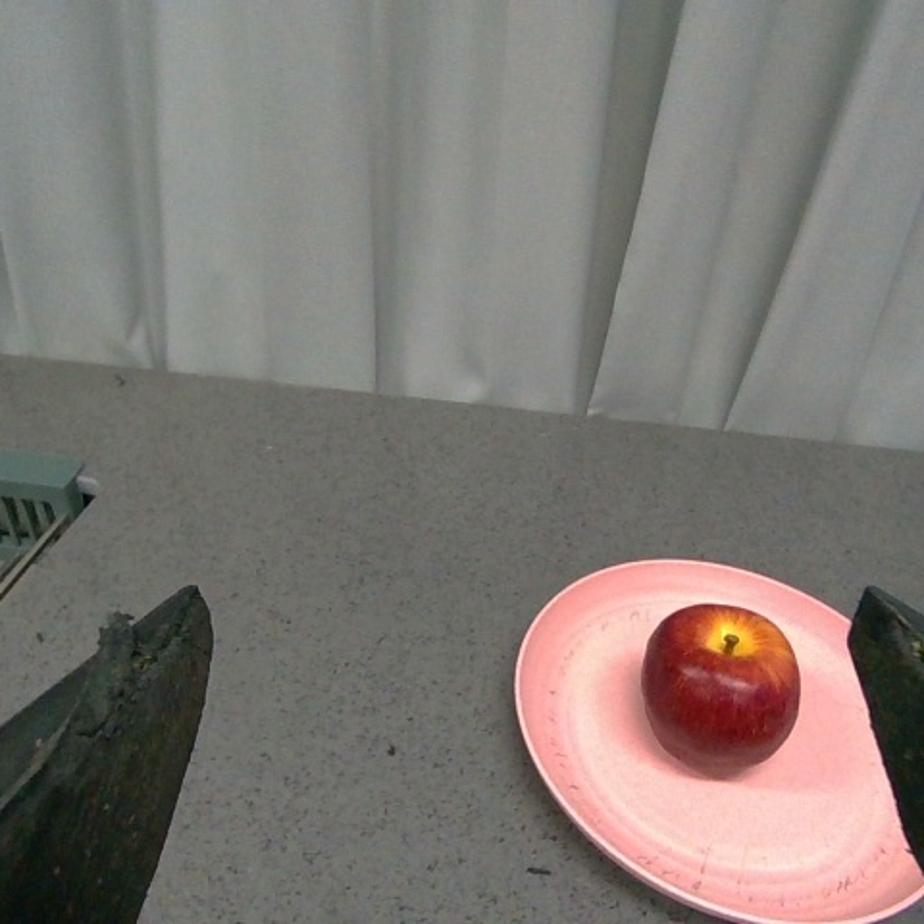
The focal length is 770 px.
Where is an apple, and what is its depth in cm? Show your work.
Location: (718, 672)
Edge pixels: (720, 605), (720, 774)
Size in pixels = 774 - 605 = 169 px
True size ≈ 8.4 cm
Depth = focal length · true size / size in pixels = 770 · 8.4 / 169 = 38.3 cm
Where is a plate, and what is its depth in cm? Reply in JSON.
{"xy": [795, 838], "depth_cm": 37.3}
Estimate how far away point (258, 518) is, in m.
0.57
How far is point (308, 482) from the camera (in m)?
0.61
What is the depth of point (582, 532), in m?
0.58
